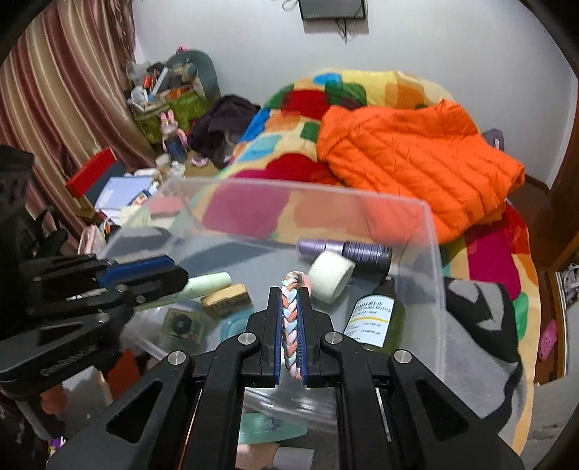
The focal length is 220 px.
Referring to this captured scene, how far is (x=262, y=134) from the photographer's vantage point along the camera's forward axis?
24.39 inches

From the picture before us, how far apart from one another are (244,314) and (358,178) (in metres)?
0.304

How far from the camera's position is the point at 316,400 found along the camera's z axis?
0.423ft

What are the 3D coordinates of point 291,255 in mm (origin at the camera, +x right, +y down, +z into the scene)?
(7, 15, 225)

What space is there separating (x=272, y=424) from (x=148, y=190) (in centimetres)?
83.8

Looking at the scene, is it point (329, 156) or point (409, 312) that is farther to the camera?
point (329, 156)

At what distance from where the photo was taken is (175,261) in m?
0.235

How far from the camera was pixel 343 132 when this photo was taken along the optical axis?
0.434 metres

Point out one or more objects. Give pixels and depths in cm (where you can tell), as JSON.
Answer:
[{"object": "clear plastic bin", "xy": [431, 253]}, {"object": "yellow block", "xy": [226, 300], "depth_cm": 16.9}, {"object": "white tape roll", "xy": [331, 277], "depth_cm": 15.9}, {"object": "purple bottle", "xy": [347, 251], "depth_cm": 18.7}, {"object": "green bottle", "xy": [376, 318], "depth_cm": 12.1}]

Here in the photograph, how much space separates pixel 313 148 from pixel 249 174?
0.199 m

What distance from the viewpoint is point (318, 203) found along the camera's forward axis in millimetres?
183

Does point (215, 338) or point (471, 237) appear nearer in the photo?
point (215, 338)

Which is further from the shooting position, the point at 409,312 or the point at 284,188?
the point at 284,188

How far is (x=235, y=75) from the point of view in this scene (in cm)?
133.8

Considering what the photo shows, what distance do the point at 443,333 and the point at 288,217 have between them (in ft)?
0.521

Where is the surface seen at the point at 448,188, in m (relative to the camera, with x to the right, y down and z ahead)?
(0.272, -0.086, 0.291)

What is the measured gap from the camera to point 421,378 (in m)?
0.052

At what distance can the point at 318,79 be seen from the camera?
2.050 ft
